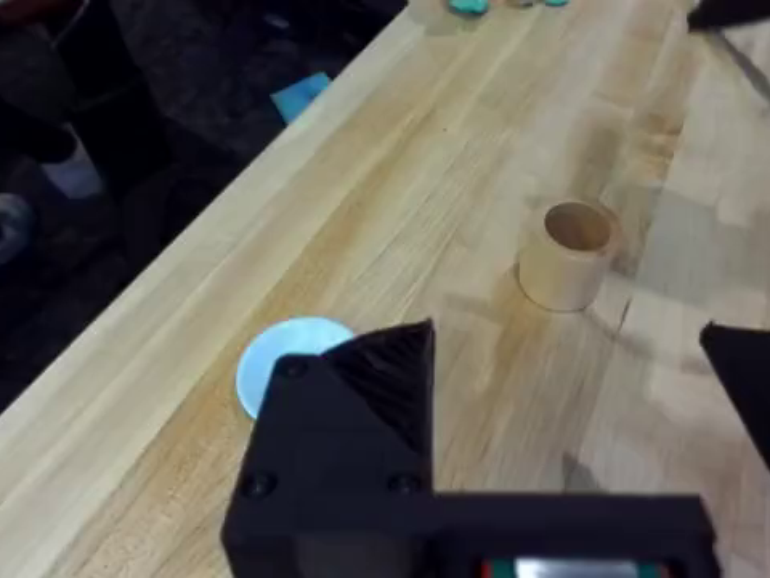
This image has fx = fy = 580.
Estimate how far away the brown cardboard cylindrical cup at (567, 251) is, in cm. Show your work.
Real size ≈ 7.6 cm
Opposite edges: (548, 309), (584, 203)
Size in pixels = sqrt((584 - 548)^2 + (309 - 203)^2) = 112 px
Distance = focal length * real size / size in pixels = 580 * 7.6 / 112 = 39.4 cm
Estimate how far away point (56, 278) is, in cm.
143.4
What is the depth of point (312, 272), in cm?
41.8
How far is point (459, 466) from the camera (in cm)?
34.1
